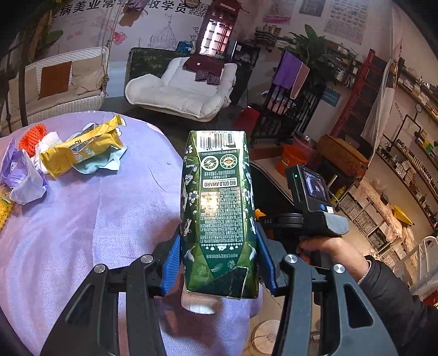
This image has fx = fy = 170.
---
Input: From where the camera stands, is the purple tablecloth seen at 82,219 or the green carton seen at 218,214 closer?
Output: green carton
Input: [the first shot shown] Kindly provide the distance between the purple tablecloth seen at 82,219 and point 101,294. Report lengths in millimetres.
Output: 171
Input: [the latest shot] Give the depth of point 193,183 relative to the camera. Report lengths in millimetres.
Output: 110
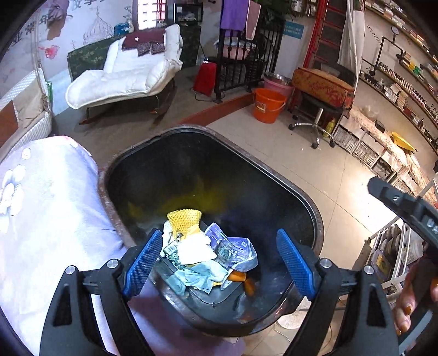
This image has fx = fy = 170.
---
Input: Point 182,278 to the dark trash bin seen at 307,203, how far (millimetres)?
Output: 302
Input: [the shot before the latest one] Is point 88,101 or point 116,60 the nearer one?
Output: point 88,101
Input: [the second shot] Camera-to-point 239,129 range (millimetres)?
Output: 1320
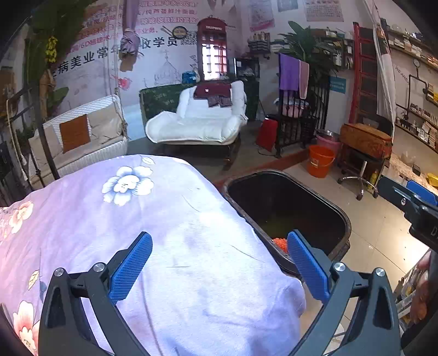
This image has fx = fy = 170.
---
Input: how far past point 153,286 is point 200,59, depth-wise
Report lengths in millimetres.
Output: 2002
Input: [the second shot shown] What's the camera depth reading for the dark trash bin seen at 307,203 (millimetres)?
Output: 203
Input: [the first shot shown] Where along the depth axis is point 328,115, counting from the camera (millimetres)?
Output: 1689
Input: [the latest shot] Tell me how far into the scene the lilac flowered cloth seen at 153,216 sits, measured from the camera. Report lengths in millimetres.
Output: 274
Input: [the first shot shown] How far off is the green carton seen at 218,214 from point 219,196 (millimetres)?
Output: 11
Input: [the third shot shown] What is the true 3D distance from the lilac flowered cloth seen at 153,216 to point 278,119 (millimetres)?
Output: 1388
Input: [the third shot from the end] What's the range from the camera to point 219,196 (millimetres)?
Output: 105
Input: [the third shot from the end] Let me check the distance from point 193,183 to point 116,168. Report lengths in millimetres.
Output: 188
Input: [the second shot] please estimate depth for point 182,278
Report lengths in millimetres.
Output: 331
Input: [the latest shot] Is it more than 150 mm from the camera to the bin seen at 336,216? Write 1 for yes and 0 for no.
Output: 1
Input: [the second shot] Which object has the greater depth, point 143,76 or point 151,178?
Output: point 143,76
